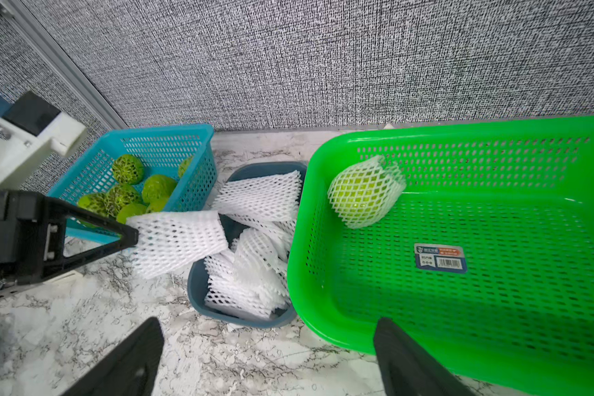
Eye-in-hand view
The green basket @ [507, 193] lies roughly 16.0 inches from the fingertips.
The dark blue tray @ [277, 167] lies roughly 13.1 inches from the fingertips.
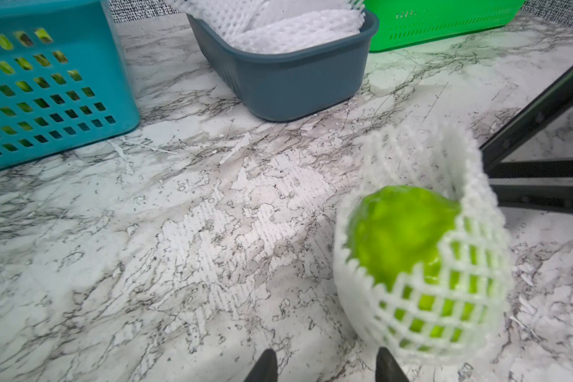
The teal basket @ [49, 100] lies roughly 10.5 inches from the fingertips.
The dark tray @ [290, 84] lies roughly 8.2 inches from the fingertips.
